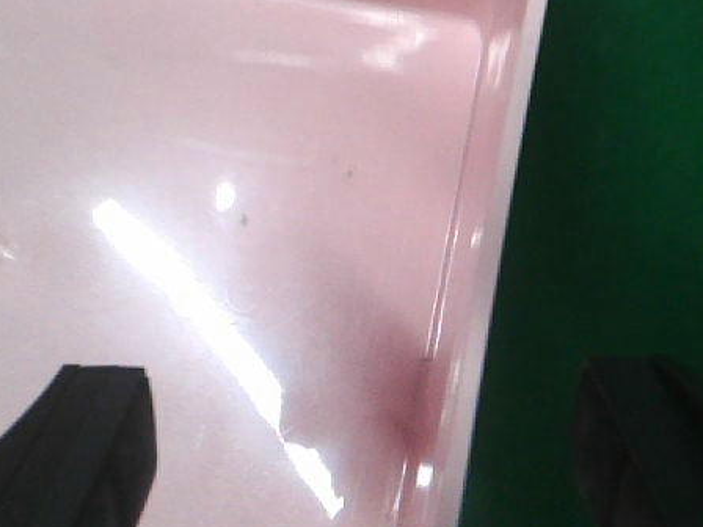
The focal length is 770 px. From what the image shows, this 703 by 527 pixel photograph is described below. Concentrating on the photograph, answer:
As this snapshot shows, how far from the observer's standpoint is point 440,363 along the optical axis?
25.5cm

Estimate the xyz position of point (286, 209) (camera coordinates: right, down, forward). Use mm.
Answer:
(-23, -19, 270)

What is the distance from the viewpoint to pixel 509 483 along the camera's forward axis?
268 mm

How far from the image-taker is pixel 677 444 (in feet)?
0.310

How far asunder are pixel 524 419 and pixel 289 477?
0.266ft

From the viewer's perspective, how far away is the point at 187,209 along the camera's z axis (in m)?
0.269

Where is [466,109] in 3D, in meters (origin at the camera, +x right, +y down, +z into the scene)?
(0.041, -0.055, 0.273)

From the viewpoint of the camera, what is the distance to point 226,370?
26.0 cm

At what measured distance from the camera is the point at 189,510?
0.838 ft

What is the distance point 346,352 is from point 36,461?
0.572 ft

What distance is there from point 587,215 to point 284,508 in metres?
0.143

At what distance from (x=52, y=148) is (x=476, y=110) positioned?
0.148 m

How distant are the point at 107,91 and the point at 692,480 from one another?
0.240m

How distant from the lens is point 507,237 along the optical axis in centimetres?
27.7

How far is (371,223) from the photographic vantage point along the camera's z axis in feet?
0.881

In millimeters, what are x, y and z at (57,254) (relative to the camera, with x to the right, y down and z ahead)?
(-99, -3, 266)

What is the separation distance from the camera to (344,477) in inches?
10.07

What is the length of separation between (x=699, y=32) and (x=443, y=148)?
0.346ft
